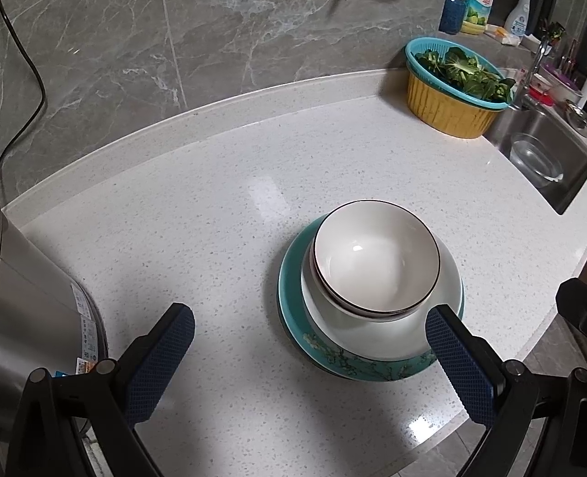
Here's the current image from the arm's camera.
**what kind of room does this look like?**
a kitchen

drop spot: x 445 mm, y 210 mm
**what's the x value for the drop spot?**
445 mm

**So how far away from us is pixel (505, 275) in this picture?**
33.7 cm

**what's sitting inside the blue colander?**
leafy greens

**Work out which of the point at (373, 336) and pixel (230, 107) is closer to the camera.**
the point at (373, 336)

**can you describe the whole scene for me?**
a stack of plates and bowls sits on a pale speckled counter, with black gripper fingers in the lower corners. a basket and colander of leafy greens stand at the back near a metal sink, with some bottles behind them. the wall is grey with marble-like veins, and there's a shiny metal container at the left edge.

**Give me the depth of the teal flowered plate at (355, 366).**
25.7 cm

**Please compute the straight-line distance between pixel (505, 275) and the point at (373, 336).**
25.5 cm

